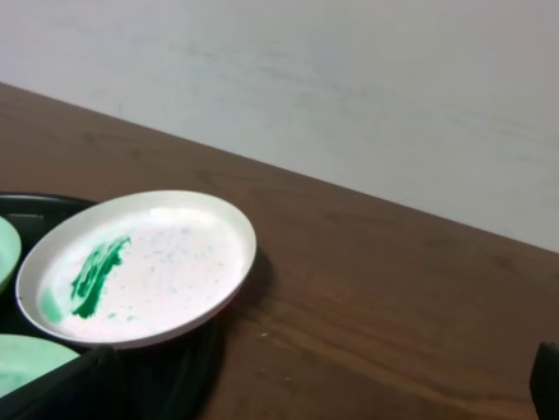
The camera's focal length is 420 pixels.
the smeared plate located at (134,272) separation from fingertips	29 centimetres
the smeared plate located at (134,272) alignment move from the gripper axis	left by 15 centimetres and down by 10 centimetres
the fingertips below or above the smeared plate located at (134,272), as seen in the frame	below
